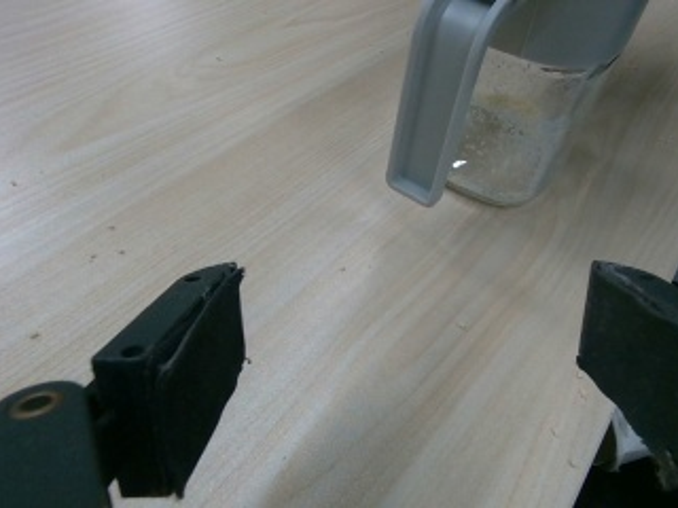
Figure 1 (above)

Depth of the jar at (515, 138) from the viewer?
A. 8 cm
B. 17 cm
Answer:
B
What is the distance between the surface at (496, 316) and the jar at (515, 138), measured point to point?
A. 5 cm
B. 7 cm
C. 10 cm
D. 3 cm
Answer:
B
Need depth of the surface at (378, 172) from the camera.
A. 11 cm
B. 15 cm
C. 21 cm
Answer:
C
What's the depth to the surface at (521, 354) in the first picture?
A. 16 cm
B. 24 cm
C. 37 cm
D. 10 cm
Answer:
A
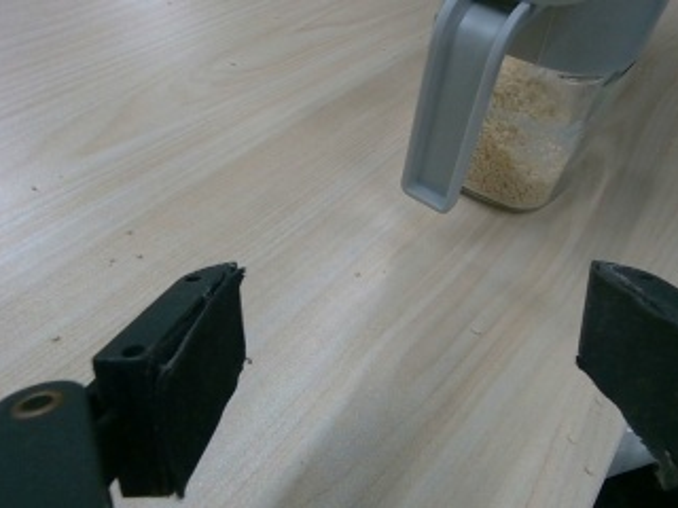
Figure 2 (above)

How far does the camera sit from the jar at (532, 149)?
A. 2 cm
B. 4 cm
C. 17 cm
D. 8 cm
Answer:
C
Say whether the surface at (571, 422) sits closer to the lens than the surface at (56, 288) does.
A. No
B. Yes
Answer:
B
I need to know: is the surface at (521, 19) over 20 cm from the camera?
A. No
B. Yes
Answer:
A
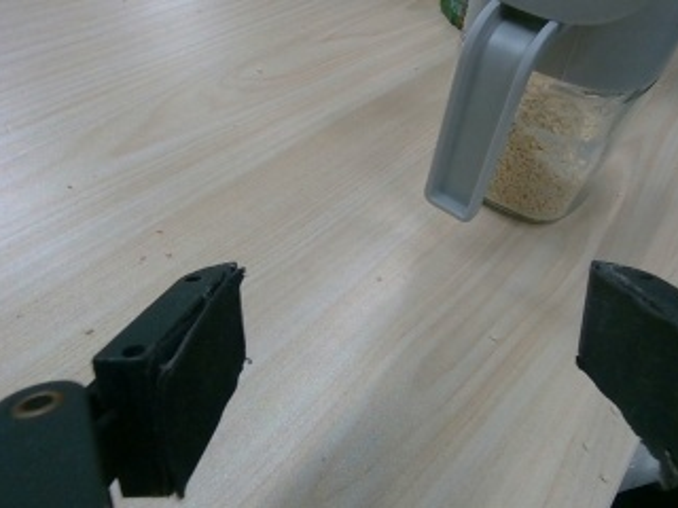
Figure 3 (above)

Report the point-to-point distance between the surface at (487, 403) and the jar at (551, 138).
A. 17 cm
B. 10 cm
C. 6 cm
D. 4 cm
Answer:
B
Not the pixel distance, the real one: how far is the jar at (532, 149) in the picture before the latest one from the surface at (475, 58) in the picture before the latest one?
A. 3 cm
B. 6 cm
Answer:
B
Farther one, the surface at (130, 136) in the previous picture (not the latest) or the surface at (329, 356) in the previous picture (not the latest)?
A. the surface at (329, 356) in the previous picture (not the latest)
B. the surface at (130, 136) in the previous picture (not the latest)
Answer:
B
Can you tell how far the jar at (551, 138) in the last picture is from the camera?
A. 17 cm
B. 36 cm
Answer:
A
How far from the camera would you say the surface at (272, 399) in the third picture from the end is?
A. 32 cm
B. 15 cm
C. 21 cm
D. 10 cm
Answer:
B
